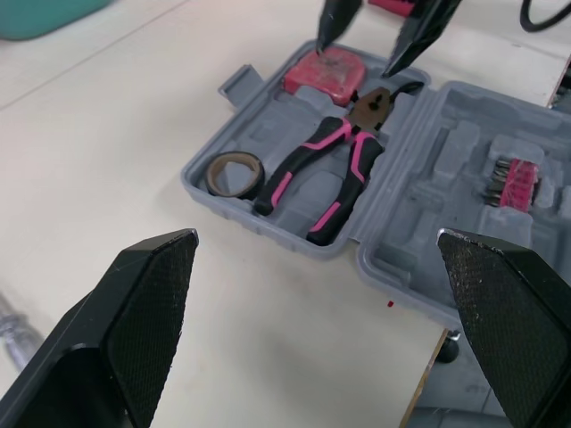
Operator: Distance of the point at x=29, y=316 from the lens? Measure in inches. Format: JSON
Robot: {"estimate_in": 8.1}
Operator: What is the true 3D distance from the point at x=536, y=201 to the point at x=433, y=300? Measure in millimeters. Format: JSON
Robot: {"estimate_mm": 116}
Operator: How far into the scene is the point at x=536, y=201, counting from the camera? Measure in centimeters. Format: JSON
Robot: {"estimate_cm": 23.2}
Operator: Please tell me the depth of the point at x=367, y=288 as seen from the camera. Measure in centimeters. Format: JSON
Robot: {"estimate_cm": 21.0}
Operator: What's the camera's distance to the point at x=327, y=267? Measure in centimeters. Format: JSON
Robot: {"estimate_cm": 21.8}
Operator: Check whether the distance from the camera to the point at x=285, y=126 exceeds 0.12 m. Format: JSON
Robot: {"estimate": true}
